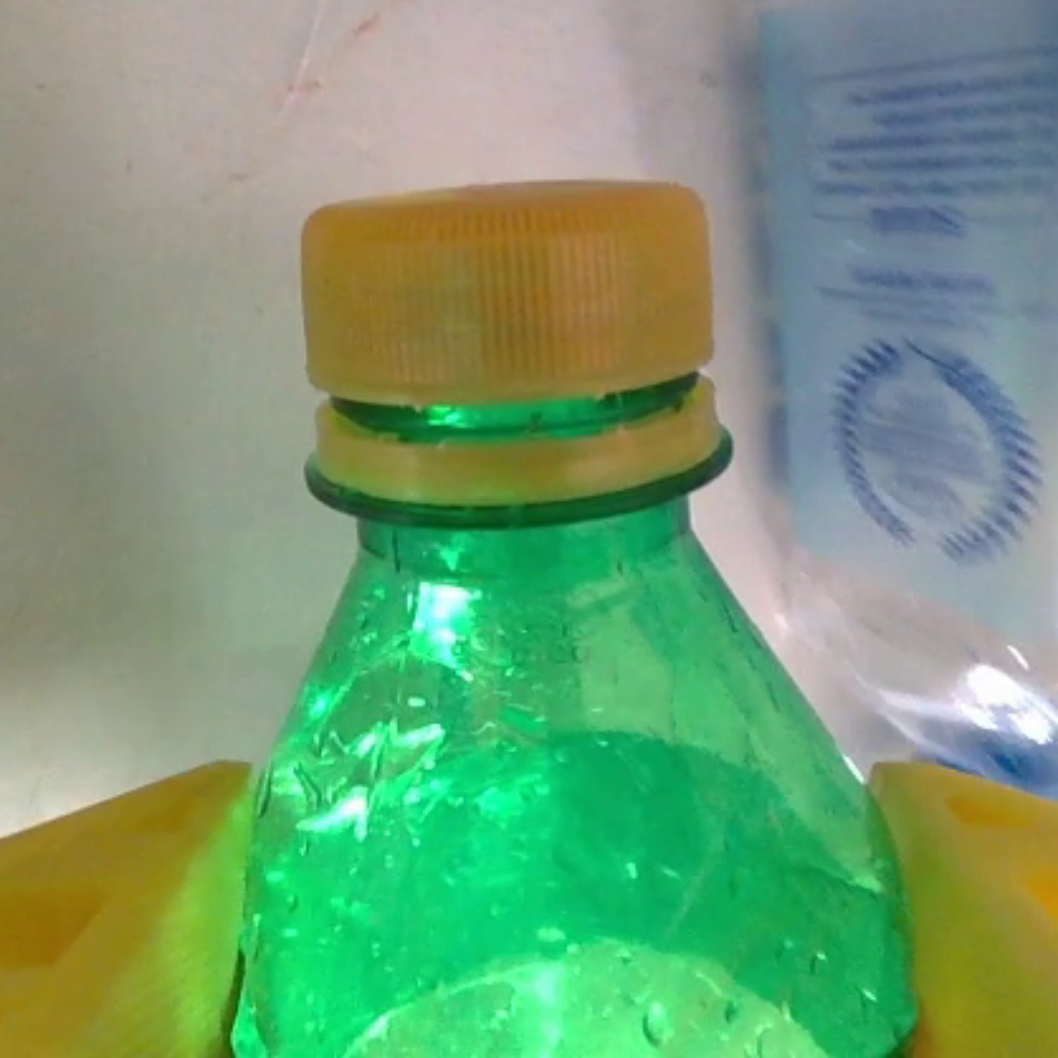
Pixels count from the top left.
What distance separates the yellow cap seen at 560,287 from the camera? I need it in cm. approx. 6.3 cm
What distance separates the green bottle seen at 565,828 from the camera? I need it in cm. approx. 6.9 cm
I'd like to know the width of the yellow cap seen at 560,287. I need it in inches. approx. 0.5 in
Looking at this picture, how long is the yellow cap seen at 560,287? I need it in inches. approx. 1.1 in
